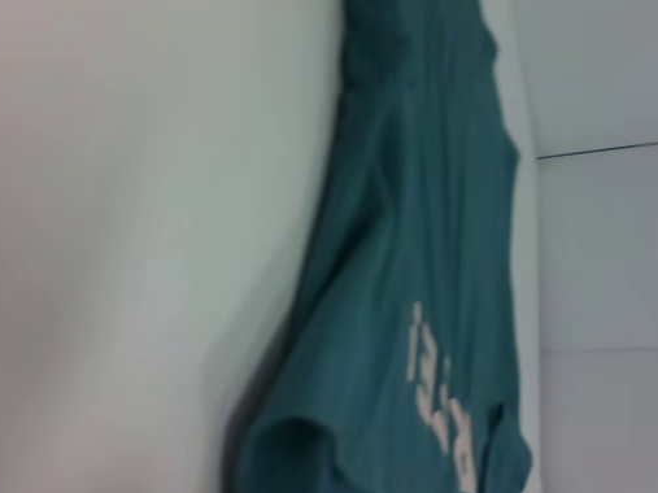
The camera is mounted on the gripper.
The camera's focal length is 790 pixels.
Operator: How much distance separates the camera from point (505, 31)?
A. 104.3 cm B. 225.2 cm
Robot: A
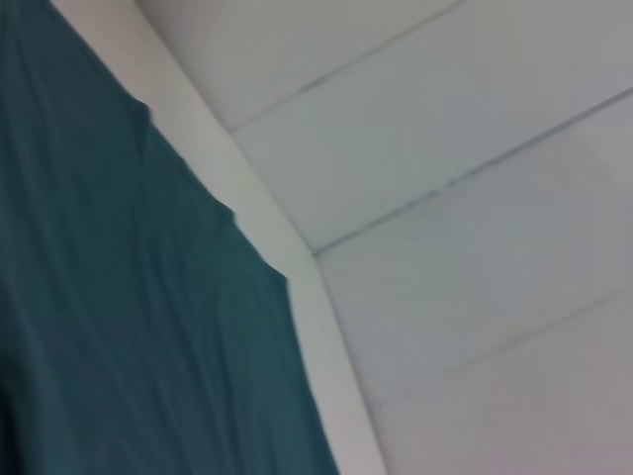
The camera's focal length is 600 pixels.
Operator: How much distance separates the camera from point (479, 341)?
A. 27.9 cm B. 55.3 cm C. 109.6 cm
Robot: C
